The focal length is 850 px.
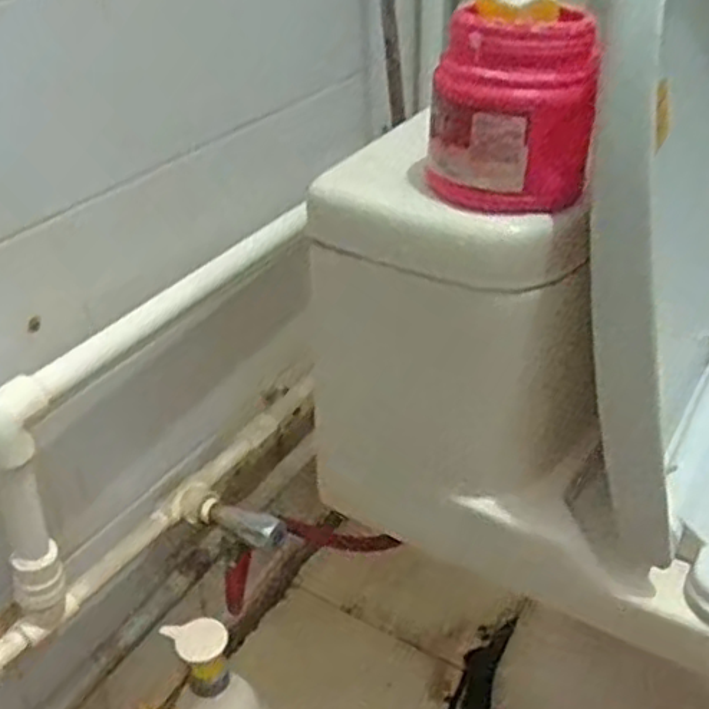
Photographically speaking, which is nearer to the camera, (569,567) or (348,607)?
(569,567)

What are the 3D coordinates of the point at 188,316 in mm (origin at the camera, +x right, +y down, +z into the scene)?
(-161, -37, 828)

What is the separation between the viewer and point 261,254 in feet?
2.469

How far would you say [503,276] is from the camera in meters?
0.523

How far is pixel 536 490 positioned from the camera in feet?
1.978

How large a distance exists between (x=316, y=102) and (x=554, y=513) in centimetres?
65.4

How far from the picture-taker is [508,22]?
0.483 metres

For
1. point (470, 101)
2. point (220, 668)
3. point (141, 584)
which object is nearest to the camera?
point (470, 101)

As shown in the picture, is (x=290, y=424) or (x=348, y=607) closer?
(x=290, y=424)

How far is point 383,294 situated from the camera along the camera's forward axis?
0.574m

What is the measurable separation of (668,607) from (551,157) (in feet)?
1.022

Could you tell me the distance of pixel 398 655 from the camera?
102.4 centimetres

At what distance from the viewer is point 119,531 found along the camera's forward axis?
2.728 ft

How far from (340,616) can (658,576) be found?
0.565 metres

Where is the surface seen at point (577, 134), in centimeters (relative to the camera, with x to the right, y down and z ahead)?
(13.3, -13.1, 50.6)

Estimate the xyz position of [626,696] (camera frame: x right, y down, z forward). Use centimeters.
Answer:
(21.2, 26.6, 66.0)

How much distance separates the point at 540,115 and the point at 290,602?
767 millimetres

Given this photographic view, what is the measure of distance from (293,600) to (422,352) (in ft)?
1.999

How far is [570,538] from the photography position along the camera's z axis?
1.971 ft

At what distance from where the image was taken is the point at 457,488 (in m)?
0.622

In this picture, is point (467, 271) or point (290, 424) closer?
point (467, 271)

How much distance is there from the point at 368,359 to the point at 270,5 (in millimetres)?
583

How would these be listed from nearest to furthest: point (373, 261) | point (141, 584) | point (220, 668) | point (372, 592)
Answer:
point (373, 261)
point (220, 668)
point (141, 584)
point (372, 592)
